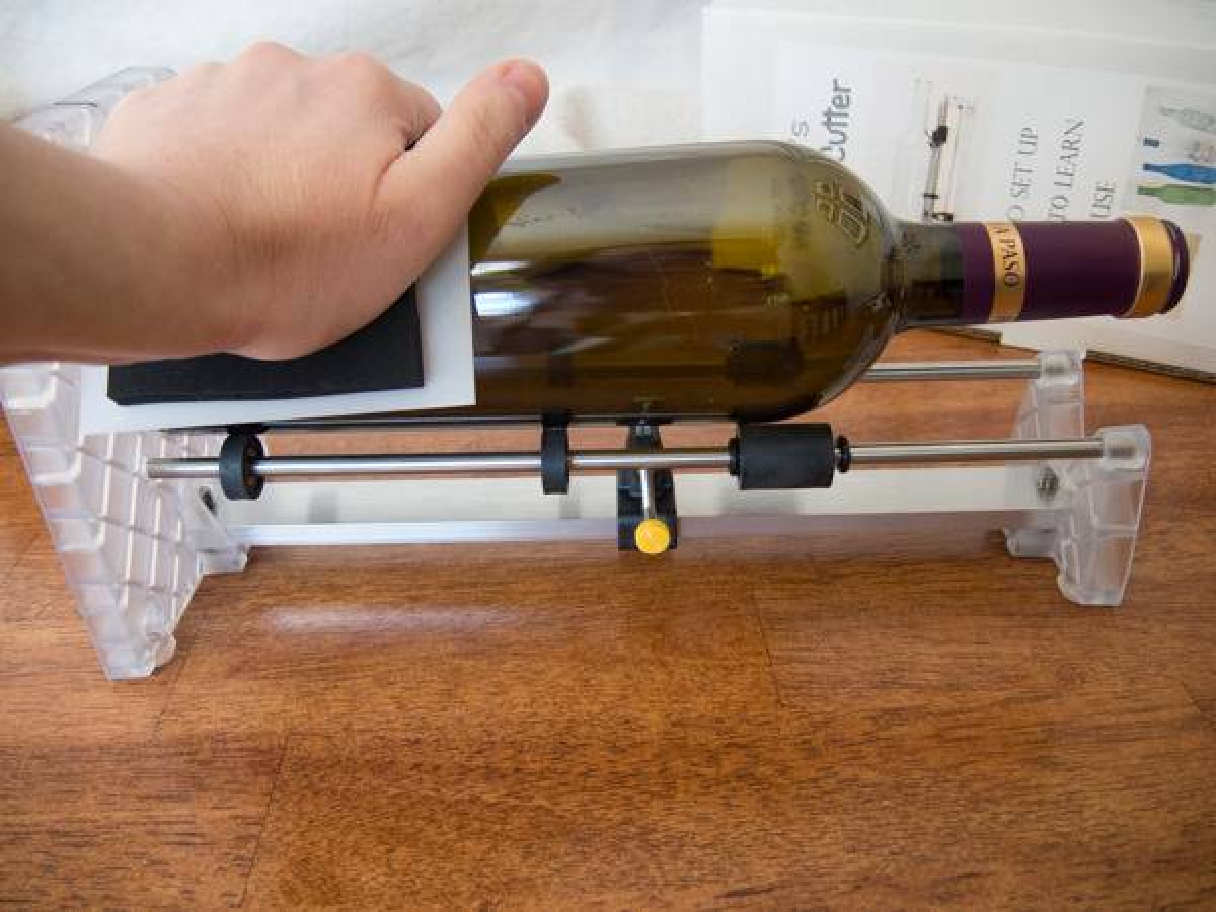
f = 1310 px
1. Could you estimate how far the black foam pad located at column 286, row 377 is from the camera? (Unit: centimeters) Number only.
37.2
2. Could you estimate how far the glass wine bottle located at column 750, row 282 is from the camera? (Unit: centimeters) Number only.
37.6
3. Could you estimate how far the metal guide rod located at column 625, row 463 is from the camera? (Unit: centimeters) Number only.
41.3
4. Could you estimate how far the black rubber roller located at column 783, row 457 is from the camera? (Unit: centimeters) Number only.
40.6
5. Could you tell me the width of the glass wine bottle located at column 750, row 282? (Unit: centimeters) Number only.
7.9
